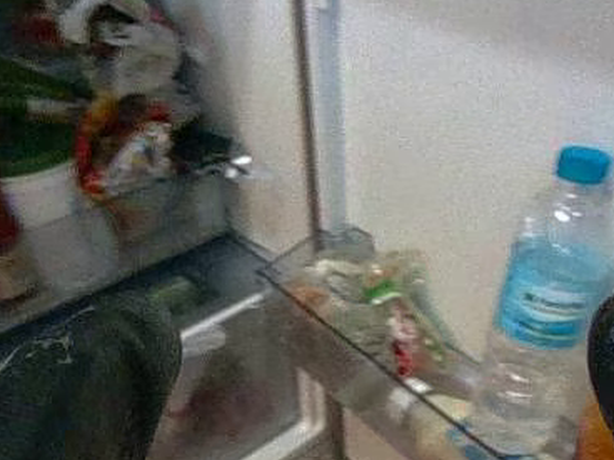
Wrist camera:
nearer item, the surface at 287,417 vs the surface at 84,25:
The surface at 84,25
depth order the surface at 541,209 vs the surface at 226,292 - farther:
The surface at 226,292
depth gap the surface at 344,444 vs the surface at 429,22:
0.386 meters
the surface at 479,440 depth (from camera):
0.482 meters
